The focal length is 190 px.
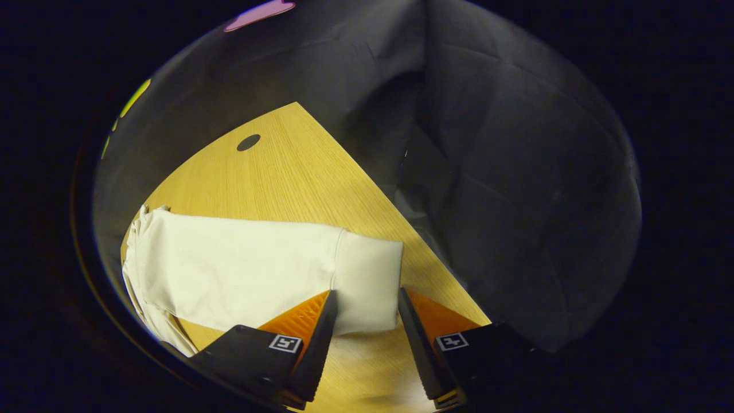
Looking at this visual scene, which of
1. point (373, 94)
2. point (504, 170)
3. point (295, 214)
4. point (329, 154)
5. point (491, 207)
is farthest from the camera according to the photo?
point (373, 94)

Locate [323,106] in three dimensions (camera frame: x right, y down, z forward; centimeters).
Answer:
(-12.6, -33.5, 42.8)

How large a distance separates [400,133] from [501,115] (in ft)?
1.368

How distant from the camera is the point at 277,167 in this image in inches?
9.18

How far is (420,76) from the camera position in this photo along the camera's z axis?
38.1 cm

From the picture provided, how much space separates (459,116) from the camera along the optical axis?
34.7 centimetres

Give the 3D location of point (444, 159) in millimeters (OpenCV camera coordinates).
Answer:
(212, -165, 464)

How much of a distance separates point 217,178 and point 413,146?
0.564 meters

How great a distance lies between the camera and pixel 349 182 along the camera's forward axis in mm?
214

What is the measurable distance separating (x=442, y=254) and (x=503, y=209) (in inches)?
12.46

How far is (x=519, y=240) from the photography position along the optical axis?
11.87 inches

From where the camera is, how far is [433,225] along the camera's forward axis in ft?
1.978

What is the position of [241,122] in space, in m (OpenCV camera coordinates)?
(-0.333, -0.264, 0.340)

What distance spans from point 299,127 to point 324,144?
0.092m

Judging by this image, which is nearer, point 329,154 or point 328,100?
point 329,154

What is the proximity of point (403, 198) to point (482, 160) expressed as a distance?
41.5 cm

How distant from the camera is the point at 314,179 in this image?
0.714 ft

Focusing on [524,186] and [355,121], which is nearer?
[524,186]

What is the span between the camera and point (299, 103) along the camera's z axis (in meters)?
0.387

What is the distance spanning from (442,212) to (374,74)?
1.704 feet

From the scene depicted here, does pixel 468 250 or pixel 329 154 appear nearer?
pixel 329 154

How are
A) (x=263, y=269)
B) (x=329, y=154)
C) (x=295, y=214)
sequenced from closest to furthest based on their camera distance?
(x=263, y=269) → (x=295, y=214) → (x=329, y=154)

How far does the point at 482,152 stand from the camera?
33.8 centimetres
